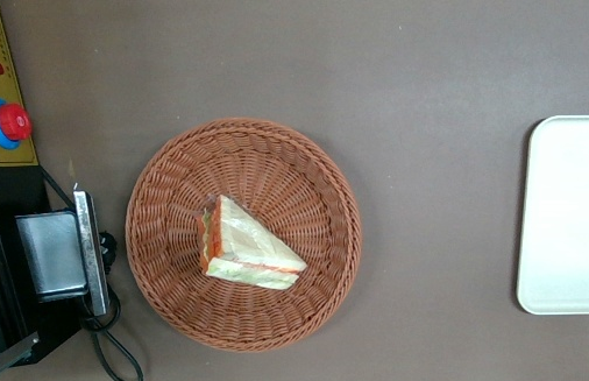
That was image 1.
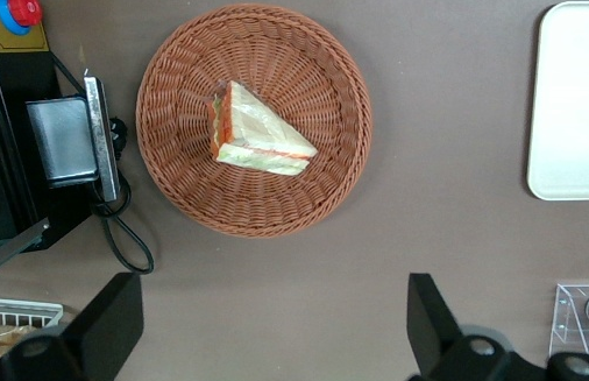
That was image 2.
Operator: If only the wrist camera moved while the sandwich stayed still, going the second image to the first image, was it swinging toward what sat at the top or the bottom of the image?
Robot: The top.
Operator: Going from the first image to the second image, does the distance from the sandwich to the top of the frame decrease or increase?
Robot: Decrease.
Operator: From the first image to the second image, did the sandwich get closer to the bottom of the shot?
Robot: No.
